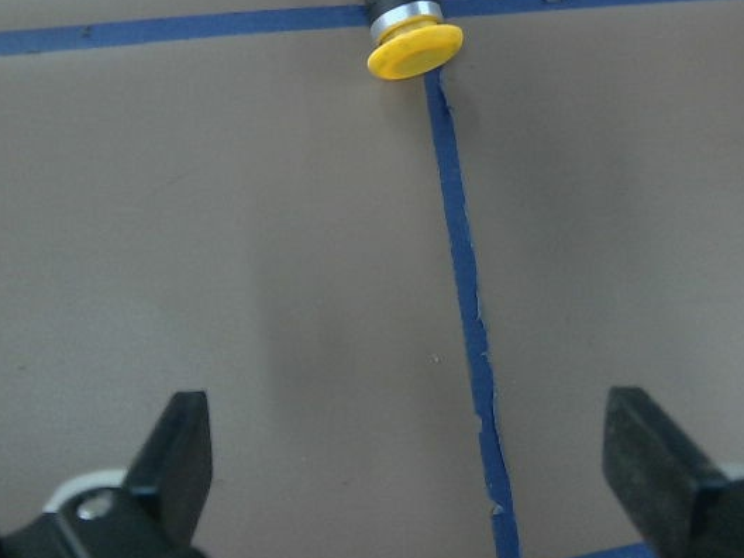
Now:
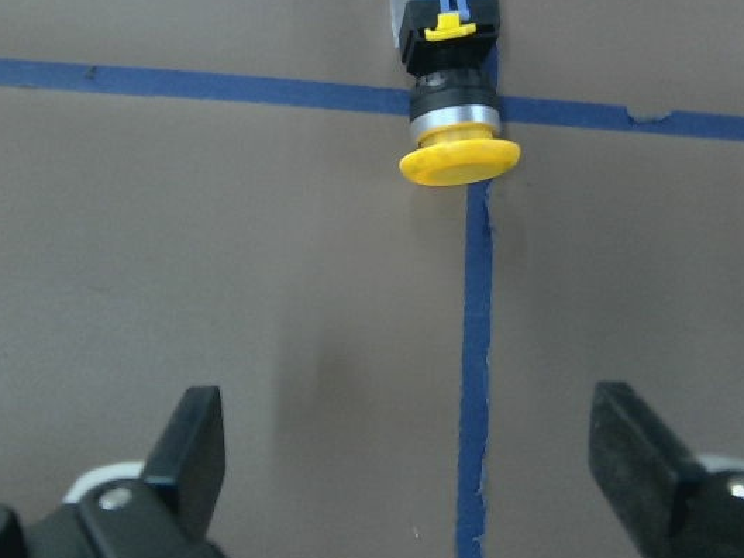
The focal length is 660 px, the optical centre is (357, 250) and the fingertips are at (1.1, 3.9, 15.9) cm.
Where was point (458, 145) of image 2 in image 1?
[414, 34]
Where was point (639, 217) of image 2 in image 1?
[565, 80]
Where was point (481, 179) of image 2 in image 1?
[434, 66]
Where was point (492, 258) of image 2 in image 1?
[454, 131]
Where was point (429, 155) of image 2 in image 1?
[391, 47]
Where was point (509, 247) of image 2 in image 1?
[466, 120]
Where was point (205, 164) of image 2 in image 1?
[200, 96]
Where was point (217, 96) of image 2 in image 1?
[200, 35]
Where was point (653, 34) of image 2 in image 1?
out of view
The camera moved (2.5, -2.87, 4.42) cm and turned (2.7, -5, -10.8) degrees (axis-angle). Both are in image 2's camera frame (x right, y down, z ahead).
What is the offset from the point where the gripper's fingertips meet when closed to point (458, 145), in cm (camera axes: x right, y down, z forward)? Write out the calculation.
In image 1: (414, 34)
Lens distortion: small
With the camera's turn undone = (414, 34) rotated by (-2.7, 5, 10.8) degrees = (508, 85)
Shift in y = 85 − 145 = -60 px
Pixels from centre = 85 − 250 = -165 px
Depth = (focal length × move down − pixels from centre × move ahead) / shift = (660 × (-2.87) − (-165) × 4.42) / (-60) = (-1894.2 − (-729.3)) / (-60) = -1164.9 / (-60) = 19.4 cm
Right of the camera = (x − centre x) × depth / focal length = (458 − 357) × 19.4 / 660 = 3.0 cm
Down from the camera = (y − centre y) × depth / focal length = (145 − 250) × 19.4 / 660 = -3.1 cm
From the fingertips = (right, down, depth) − fingertips = (3.0, -3.1, 19.4) − (1.1, 3.9, 15.9) = (1.9, -7.0, 3.5) cm
Would the fingertips close on that exact spot? no
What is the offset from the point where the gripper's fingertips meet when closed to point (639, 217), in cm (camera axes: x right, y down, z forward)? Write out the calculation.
In image 1: (565, 80)
Lens distortion: small
With the camera's turn undone = (565, 80) rotated by (-2.7, 5, 10.8) degrees = (654, 156)
Shift in y = 156 − 217 = -61 px
Pixels from centre = 156 − 250 = -94 px
Depth = (focal length × move down − pixels from centre × move ahead) / shift = (660 × (-2.87) − (-94) × 4.42) / (-61) = (-1894.2 − (-415.48)) / (-61) = -1478.72 / (-61) = 24.2 cm
Right of the camera = (x − centre x) × depth / focal length = (639 − 357) × 24.2 / 660 = 10.3 cm
Down from the camera = (y − centre y) × depth / focal length = (217 − 250) × 24.2 / 660 = -1.2 cm
From the fingertips = (right, down, depth) − fingertips = (10.3, -1.2, 24.2) − (1.1, 3.9, 15.9) = (9.2, -5.1, 8.3) cm
Would the fingertips close on that exact spot? no
